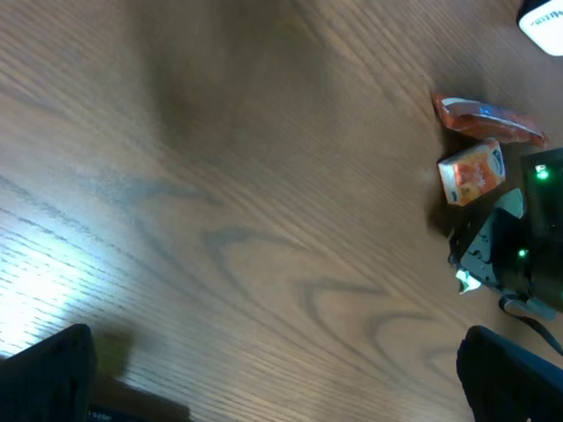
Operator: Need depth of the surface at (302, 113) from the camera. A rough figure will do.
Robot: 371mm
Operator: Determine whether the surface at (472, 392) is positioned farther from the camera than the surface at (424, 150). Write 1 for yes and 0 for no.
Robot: 0
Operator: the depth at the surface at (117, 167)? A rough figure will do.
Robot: 314mm
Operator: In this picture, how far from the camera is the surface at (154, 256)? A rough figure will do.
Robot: 333mm
